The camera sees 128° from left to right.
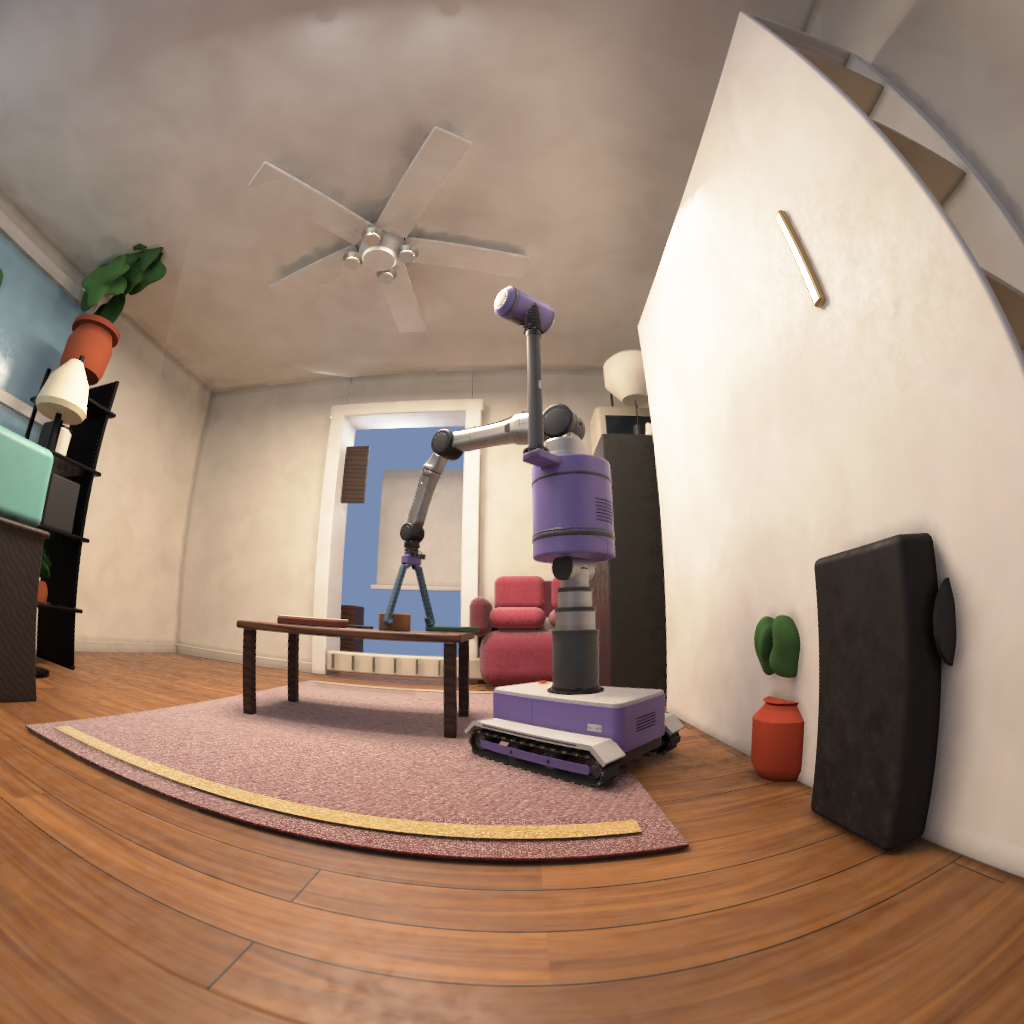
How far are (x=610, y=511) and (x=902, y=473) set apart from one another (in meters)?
0.992

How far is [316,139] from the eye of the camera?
1729mm

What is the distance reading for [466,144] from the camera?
1.785m

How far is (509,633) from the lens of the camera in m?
3.299

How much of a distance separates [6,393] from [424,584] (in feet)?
10.467

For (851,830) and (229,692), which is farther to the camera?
(229,692)

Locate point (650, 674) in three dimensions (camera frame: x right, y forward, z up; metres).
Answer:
(0.761, 2.336, -0.893)

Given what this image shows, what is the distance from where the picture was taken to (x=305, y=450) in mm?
4103

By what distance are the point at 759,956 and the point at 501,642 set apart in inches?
116.03

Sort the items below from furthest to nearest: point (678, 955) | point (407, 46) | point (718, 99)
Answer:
point (407, 46), point (718, 99), point (678, 955)

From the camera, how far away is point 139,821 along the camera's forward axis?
1.887 ft

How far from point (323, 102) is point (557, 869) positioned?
303.3 centimetres

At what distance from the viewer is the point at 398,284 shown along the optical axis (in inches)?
112.43

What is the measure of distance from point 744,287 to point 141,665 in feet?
13.554

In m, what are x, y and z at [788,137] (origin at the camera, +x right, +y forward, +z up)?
(0.769, 0.804, 1.041)

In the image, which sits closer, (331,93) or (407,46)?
(407,46)

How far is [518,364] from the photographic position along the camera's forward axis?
4166 millimetres

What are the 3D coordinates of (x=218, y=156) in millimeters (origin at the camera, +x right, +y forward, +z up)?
(-1664, 1659, 2016)

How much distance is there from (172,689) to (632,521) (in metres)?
2.817

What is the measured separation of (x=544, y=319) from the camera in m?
1.707

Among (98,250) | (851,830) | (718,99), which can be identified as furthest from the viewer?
(98,250)

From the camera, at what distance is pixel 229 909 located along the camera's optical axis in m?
0.416

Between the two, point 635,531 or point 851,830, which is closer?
point 851,830
